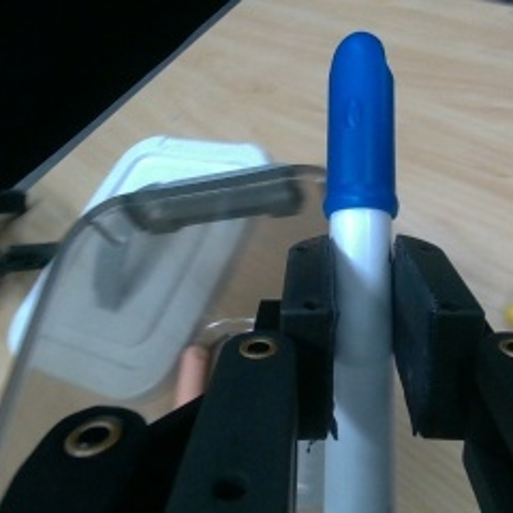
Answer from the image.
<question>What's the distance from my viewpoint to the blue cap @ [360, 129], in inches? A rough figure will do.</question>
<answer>Approximately 4 in</answer>
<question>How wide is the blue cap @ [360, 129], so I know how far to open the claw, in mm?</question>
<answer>Approximately 17 mm</answer>
